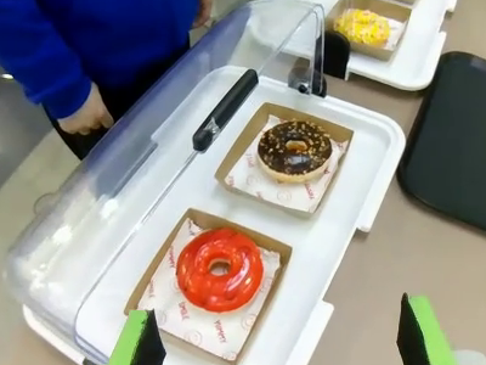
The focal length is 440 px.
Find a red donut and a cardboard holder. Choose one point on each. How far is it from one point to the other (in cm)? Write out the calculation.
Red donut: pixel (214, 292), depth ~ 43.1 cm
Cardboard holder: pixel (209, 222), depth ~ 49.3 cm
Difference across the image ~ 6.6 cm
Depth difference = 49.3 - 43.1 = 6.2 cm
Distance = sqrt(difference across the image**2 + depth difference**2) = sqrt(6.6**2 + 6.2**2) = 9.1 cm
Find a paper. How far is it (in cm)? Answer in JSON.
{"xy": [222, 335], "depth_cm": 43.7}
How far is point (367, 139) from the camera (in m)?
0.58
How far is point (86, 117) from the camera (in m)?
0.71
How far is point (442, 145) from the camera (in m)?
0.58
